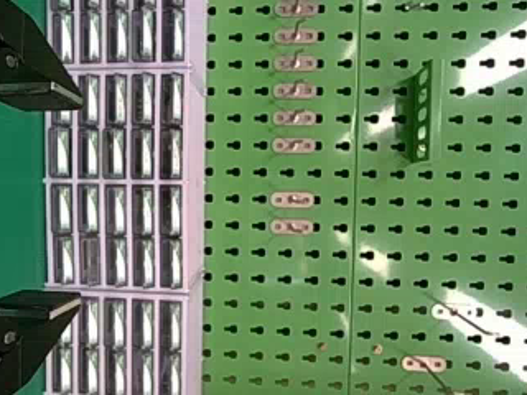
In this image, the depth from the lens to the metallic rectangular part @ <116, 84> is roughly 20.5 in.
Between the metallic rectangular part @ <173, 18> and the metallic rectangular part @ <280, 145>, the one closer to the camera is the metallic rectangular part @ <173, 18>.
